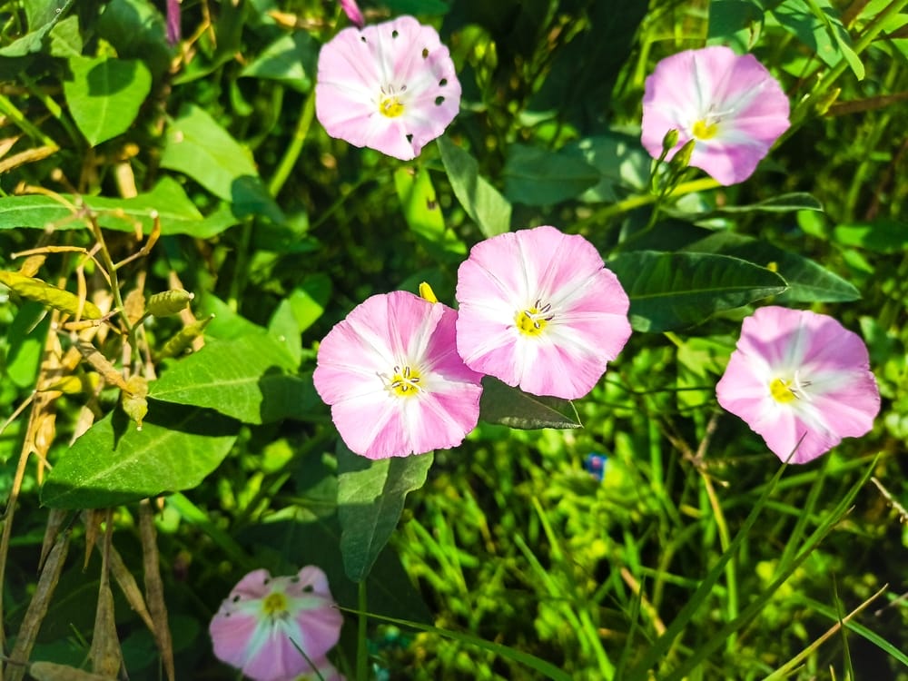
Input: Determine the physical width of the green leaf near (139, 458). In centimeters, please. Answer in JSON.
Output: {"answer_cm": 1.4}
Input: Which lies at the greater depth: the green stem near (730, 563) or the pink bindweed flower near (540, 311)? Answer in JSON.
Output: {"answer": "green stem"}
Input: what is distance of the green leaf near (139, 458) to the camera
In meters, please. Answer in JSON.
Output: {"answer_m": 0.155}
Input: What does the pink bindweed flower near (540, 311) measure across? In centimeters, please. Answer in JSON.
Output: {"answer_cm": 2.6}
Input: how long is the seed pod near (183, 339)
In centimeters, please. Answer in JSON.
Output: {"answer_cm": 1.1}
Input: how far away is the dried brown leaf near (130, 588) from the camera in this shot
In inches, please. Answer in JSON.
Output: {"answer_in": 6.4}
